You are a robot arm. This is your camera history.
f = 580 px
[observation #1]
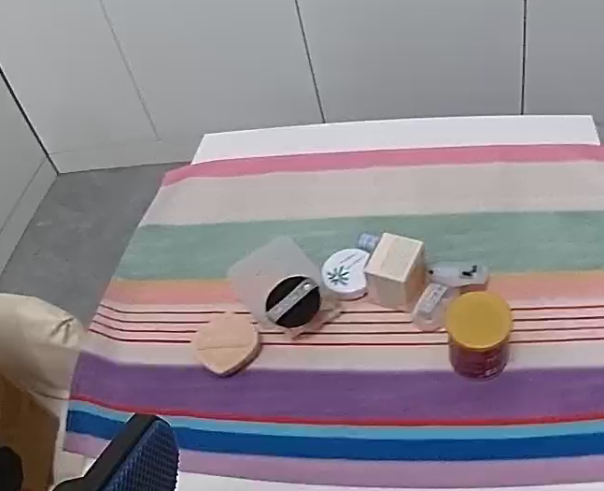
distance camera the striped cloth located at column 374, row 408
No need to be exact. about 0.49 metres
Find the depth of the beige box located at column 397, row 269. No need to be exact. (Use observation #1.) about 0.52 metres
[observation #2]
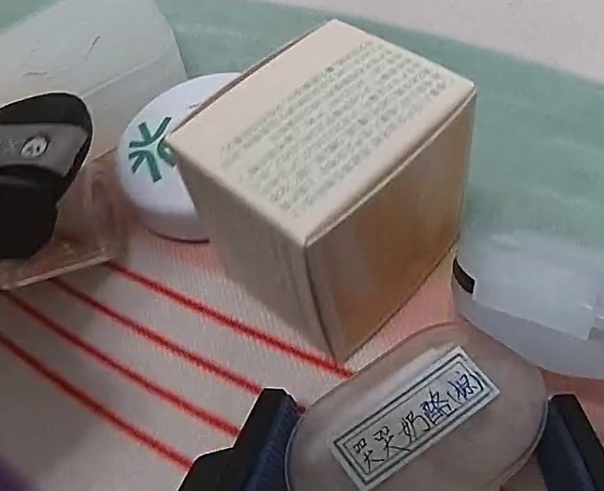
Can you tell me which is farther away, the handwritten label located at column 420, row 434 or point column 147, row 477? point column 147, row 477
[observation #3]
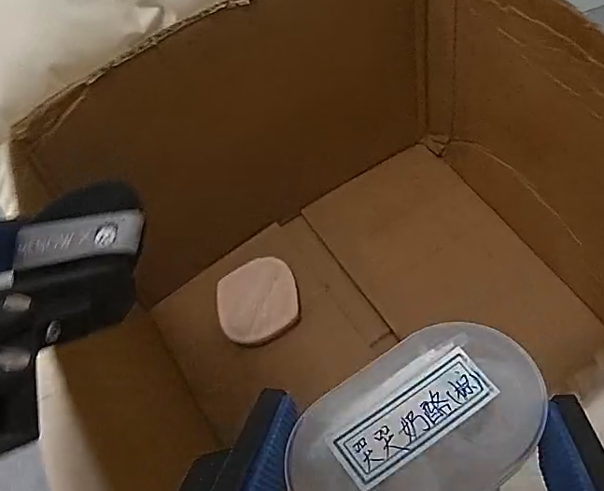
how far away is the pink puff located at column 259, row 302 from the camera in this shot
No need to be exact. about 0.42 metres
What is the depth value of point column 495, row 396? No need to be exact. about 0.11 metres
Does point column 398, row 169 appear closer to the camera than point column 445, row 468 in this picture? no
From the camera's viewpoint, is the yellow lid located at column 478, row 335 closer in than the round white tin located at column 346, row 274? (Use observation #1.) yes
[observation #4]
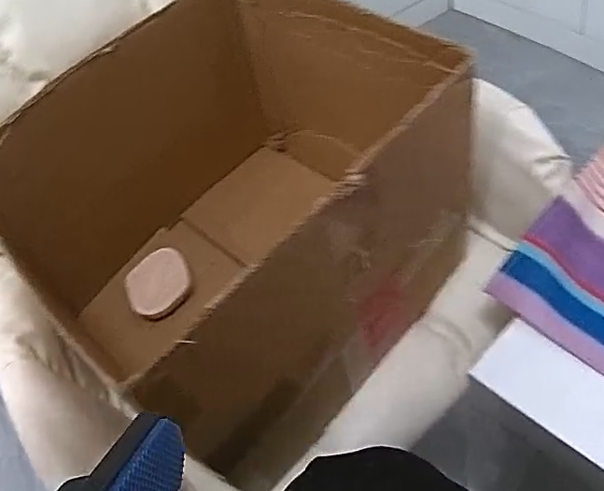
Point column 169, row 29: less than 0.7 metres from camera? yes
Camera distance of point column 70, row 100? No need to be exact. about 0.44 metres
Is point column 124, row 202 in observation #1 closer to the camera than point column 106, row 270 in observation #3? no
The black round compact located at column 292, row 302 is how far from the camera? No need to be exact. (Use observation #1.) about 0.54 metres
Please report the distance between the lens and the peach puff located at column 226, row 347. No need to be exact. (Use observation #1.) about 0.56 metres
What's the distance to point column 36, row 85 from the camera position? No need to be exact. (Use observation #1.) about 1.44 metres
